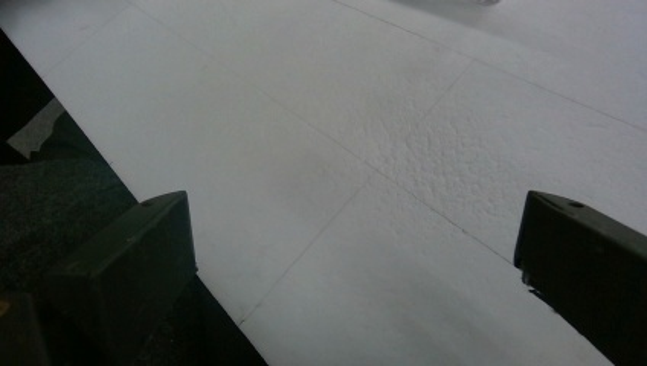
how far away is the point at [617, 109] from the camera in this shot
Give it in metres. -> 0.167
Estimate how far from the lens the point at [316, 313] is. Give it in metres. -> 0.161
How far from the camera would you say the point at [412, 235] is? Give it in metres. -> 0.166
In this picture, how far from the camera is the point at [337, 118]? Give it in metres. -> 0.205
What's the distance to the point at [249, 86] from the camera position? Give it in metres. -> 0.234
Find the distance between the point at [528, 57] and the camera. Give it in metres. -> 0.191
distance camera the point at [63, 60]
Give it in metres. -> 0.303
